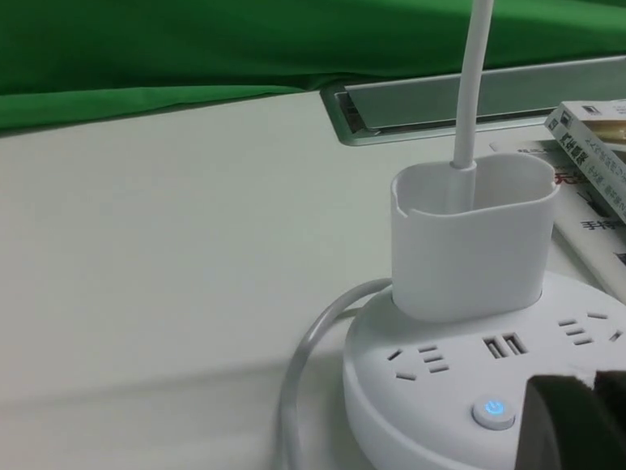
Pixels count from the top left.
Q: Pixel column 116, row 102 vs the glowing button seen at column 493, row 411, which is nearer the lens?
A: the glowing button seen at column 493, row 411
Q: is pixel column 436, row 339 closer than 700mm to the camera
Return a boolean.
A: true
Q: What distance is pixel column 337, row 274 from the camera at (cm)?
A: 41.3cm
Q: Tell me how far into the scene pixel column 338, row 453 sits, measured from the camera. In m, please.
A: 0.308m
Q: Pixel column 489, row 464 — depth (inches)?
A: 10.2in
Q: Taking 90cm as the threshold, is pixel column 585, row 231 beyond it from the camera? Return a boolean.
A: false
